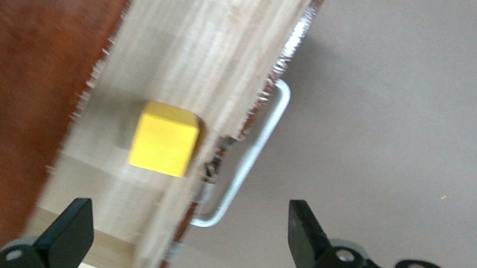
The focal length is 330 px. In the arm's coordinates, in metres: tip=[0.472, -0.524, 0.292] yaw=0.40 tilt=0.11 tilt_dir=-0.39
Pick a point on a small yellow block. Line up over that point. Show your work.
Small yellow block: pixel (168, 130)
Where the gripper would land: (188, 139)
Error right in the picture ~ -0.018 m
Error up in the picture ~ 0.010 m
Picture right, in the arm's axes = (cos(yaw), sin(yaw)) = (cos(0.40), sin(0.40)) = (0.921, 0.389)
Picture up, in the arm's axes = (-sin(yaw), cos(yaw)) = (-0.389, 0.921)
Move = error right * picture right + error up * picture up = -0.018 * (0.921, 0.389) + 0.010 * (-0.389, 0.921) = (-0.020, 0.002) m
Goal = tip + move = (0.472, -0.524) + (-0.020, 0.002) = (0.452, -0.522) m
Length of the move = sqrt((-0.020)**2 + 0.002**2) = 0.02010 m
Lined up before the move (within 0.02 m)? 0.02010 >= 0.02, so no
